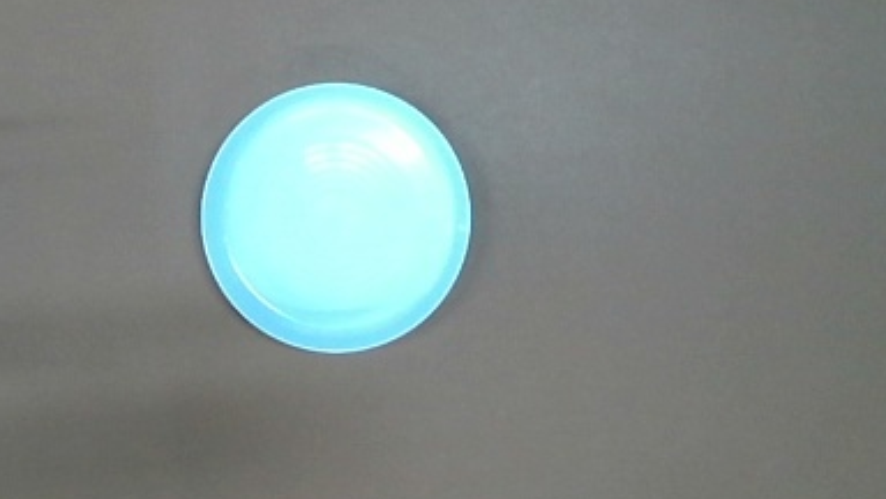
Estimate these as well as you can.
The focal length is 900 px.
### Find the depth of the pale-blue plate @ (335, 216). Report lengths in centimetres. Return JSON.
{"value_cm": 62.1}

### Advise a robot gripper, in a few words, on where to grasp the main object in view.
Grip it by the rim.

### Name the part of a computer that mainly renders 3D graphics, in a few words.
The graphics processing unit (GPU)

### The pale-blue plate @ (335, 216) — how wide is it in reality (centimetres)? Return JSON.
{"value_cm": 18.7}

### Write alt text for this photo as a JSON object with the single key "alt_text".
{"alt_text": "A round, light blue plate on a plain grey surface, seen from above."}

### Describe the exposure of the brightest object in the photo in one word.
Overexposed

